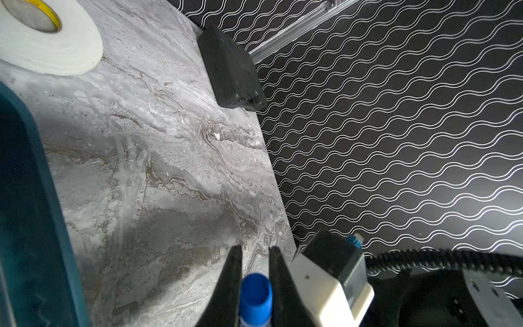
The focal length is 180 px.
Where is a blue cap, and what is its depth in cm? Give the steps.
Position in the image: (257, 288)
Edge pixels: (240, 298), (272, 300)
Size in the image = sqrt((272 - 240)**2 + (300 - 298)**2) = 32 px
True size ~ 1.2 cm
Depth = focal length * true size / size in the image = 180 * 1.2 / 32 = 6.8 cm
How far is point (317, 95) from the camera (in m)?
0.665
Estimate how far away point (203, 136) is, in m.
0.390
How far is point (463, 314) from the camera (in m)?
0.142
